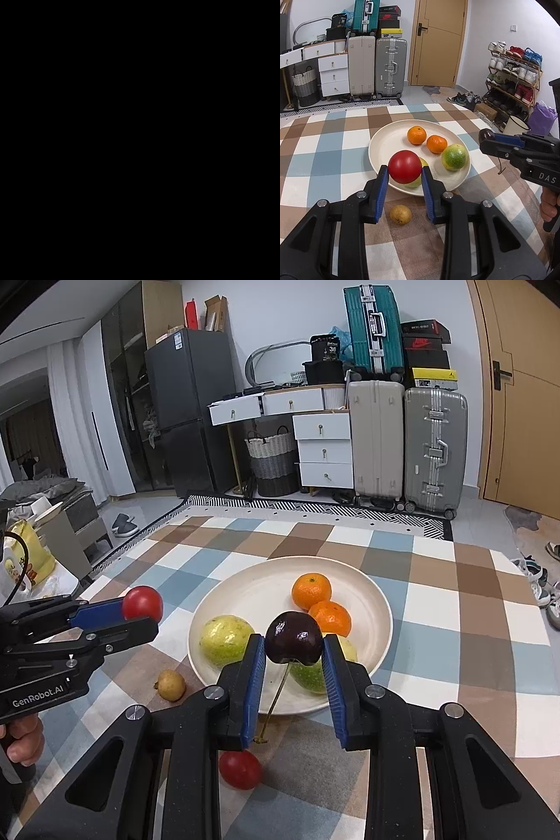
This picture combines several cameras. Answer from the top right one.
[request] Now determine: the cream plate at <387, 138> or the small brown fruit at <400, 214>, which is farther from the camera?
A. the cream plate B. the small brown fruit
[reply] A
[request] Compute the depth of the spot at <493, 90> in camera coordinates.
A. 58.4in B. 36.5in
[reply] A
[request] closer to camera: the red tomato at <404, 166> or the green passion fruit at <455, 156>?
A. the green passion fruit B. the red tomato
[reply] B
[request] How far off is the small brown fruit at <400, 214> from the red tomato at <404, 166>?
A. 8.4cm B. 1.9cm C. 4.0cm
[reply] A
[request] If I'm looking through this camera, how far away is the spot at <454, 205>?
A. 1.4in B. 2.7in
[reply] B
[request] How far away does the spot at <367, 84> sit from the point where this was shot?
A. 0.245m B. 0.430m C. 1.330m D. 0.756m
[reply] C
